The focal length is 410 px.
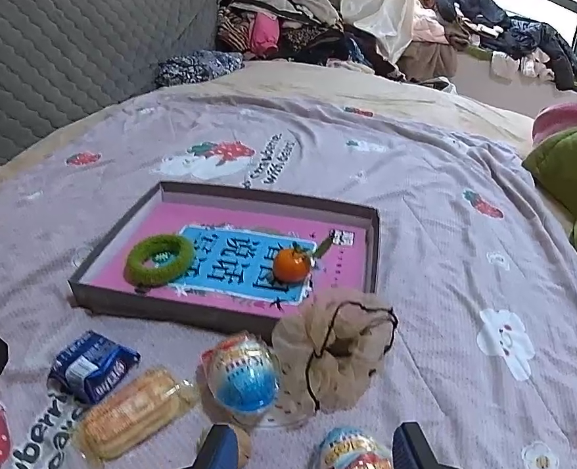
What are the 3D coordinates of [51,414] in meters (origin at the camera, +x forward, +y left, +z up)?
(0.268, 0.200, -0.134)

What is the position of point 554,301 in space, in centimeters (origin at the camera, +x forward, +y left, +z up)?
(42.0, -33.1, -6.7)

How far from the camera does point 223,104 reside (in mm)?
953

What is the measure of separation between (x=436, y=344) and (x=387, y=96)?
1118 millimetres

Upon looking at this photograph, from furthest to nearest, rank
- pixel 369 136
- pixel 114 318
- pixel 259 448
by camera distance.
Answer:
1. pixel 369 136
2. pixel 114 318
3. pixel 259 448

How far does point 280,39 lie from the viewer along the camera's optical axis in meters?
1.81

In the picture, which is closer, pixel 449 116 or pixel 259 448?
pixel 259 448

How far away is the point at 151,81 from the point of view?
1304 millimetres

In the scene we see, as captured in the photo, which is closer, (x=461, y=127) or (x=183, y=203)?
(x=183, y=203)

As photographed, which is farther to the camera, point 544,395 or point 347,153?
point 347,153

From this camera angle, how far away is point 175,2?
135.7 cm

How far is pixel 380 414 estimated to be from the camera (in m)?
0.28

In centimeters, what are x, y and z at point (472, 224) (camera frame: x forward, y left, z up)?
(54.7, -26.5, 2.4)

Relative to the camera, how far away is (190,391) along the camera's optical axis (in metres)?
0.28

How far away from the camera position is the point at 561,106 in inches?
28.00

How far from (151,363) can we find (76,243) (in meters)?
0.23

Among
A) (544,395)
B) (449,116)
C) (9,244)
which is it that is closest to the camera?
(544,395)

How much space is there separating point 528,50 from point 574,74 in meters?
0.39

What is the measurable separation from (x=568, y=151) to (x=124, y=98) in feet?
3.98

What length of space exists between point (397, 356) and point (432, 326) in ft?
0.20

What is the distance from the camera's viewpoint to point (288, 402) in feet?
0.92

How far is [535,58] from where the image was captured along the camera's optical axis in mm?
2232

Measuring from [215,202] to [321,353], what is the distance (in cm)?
32.1
